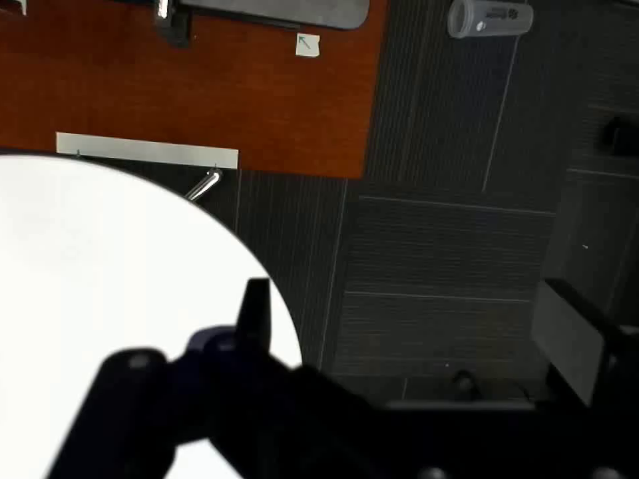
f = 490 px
> Tell me how far into the scene the table at pixel (x=40, y=253) sits, measured from the camera. [feet] Tell me briefly.
Approximately 1.7 feet.
> Tell me how far into the scene the surface at (x=567, y=64) sits, measured from the camera. [feet] Tell me briefly.
Approximately 4.7 feet.
> Tell me how far into the scene the surface at (x=372, y=389) sits, measured from the camera. [feet] Tell me briefly.
Approximately 5.4 feet.
> Tell me how far into the scene the surface at (x=592, y=174) sits, measured from the camera. [feet] Tell me briefly.
Approximately 5.1 feet.
> Tell me how far into the scene the surface at (x=600, y=174) sits, measured from the camera. [feet] Tell me briefly.
Approximately 5.1 feet.
> Tell me how far into the scene the surface at (x=332, y=142) sits, measured from the camera. [feet] Tell me briefly.
Approximately 4.5 feet.
